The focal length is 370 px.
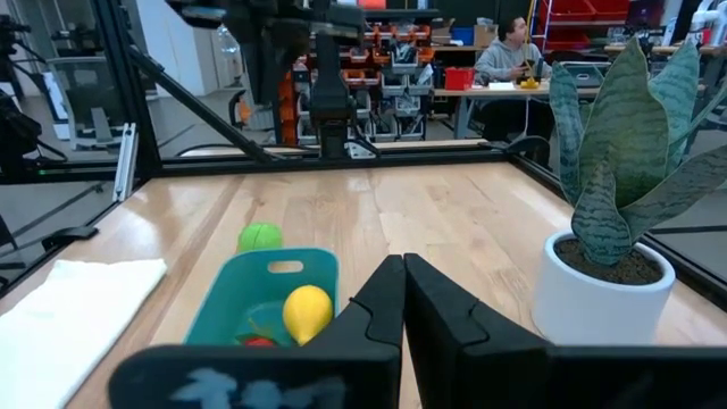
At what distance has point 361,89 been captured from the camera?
2.53 metres

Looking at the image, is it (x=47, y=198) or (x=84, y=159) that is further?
(x=47, y=198)

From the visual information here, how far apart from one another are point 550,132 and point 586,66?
21.53 inches

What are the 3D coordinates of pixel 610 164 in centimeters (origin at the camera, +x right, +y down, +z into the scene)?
(17.6, -3.0, 25.9)

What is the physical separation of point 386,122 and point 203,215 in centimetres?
227.2

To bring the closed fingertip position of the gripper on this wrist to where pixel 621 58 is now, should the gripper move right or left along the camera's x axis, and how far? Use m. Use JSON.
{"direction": "right", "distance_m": 0.133}

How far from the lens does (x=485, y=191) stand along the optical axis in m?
0.65

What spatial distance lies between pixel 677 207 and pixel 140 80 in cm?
78.5

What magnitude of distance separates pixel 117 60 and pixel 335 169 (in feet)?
1.42

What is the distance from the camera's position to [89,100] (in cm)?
304.6

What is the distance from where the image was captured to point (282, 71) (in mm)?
358

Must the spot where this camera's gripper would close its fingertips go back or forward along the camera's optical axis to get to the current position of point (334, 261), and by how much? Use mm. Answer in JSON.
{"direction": "forward", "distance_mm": 232}

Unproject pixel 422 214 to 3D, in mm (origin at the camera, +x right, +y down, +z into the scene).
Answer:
(88, 12, 570)

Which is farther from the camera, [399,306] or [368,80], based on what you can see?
[368,80]

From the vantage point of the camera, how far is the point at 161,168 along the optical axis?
72.8cm

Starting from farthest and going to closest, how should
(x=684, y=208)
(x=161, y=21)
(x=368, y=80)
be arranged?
1. (x=161, y=21)
2. (x=368, y=80)
3. (x=684, y=208)

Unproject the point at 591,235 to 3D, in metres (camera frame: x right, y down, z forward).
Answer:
(0.187, 0.024, 0.299)

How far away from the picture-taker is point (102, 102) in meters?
3.05

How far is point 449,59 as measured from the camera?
4818 mm

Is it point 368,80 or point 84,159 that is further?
point 368,80

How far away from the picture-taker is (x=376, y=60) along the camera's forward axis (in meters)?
2.51

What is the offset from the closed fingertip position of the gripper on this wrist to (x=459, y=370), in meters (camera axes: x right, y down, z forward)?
(0.004, 0.008, -0.051)

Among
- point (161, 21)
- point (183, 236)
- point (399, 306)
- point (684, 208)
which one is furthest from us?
point (161, 21)

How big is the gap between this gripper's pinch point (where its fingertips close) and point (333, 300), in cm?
25.3

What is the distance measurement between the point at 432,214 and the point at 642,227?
312 mm

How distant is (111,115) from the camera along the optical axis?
310.3 cm

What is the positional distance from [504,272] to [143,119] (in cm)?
67.8
